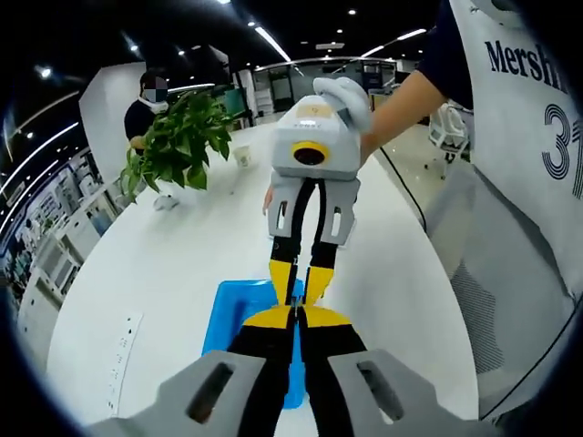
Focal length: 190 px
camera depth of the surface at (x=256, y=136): 46 in
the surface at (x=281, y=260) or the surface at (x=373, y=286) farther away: The surface at (x=373, y=286)
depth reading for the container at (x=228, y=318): 10 in
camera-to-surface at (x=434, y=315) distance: 8 in
